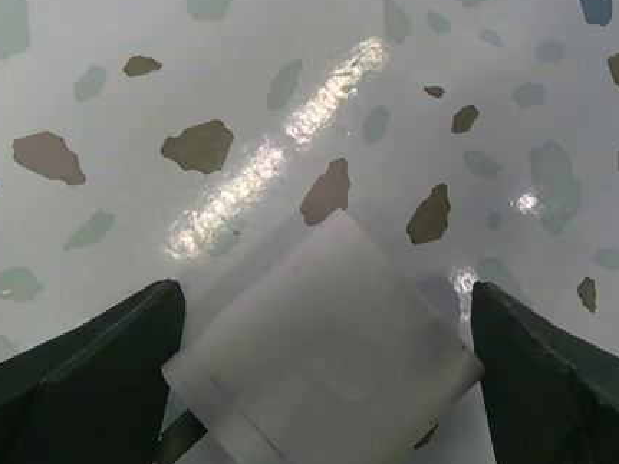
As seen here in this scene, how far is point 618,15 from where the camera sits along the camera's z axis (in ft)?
0.555

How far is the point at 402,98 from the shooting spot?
0.164 meters

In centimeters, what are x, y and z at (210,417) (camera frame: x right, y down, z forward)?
(-2.1, 3.9, 12.3)

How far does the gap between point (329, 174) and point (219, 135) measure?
3.3cm

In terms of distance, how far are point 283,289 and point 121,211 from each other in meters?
0.058

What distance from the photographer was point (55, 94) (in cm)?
15.9

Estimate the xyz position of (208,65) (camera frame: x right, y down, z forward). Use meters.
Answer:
(-0.029, -0.048, 0.162)

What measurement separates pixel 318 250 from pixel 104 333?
0.048 metres

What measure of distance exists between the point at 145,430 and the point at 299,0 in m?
0.122

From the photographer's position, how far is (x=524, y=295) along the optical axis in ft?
0.534

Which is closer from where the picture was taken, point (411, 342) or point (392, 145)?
point (411, 342)

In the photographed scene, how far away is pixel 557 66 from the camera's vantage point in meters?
0.167

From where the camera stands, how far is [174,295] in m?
0.143

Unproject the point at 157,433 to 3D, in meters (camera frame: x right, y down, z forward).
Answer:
(-0.034, 0.045, 0.131)

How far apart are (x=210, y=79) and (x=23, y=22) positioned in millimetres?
54

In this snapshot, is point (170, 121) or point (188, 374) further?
point (170, 121)

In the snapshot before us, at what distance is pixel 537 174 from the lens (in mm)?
165

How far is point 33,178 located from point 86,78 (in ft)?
0.103

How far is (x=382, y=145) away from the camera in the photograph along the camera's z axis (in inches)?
6.42

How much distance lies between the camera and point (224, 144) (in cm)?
16.1

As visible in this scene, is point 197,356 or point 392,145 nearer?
point 197,356
